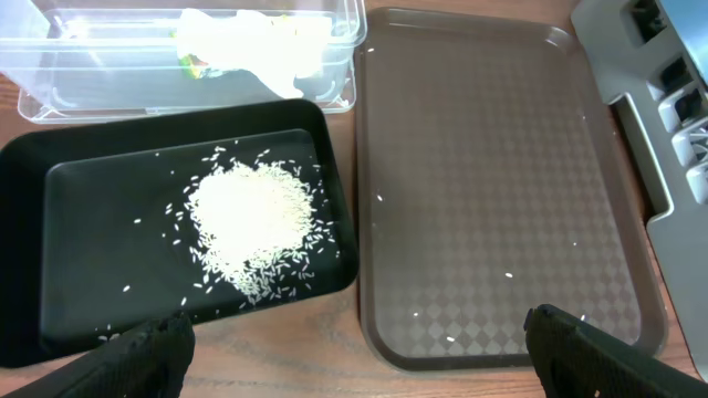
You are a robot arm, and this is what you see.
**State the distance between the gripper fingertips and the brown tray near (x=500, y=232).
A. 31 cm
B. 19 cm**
A

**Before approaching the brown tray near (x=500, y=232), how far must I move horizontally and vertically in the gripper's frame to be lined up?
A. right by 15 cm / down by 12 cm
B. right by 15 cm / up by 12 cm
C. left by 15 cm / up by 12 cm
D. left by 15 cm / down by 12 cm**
A

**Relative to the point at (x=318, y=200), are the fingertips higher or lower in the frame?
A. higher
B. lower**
B

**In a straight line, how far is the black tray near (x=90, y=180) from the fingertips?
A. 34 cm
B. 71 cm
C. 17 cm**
A

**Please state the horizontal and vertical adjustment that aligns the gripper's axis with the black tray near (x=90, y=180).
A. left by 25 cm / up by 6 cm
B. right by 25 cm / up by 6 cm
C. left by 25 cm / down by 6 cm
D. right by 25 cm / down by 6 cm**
C

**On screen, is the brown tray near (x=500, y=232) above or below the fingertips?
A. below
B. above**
B

